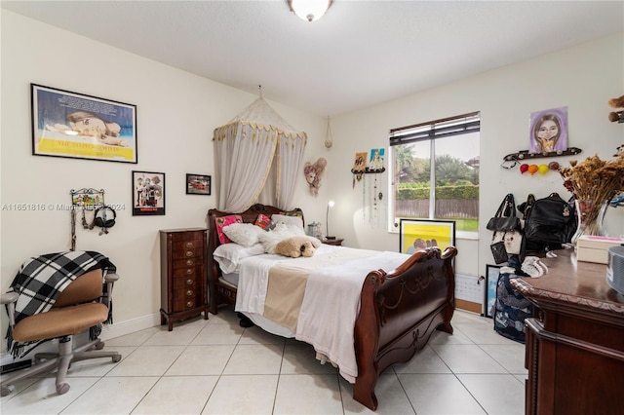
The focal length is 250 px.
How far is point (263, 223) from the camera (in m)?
3.531
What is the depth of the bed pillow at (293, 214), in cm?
395.5
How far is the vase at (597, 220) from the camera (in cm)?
124.1
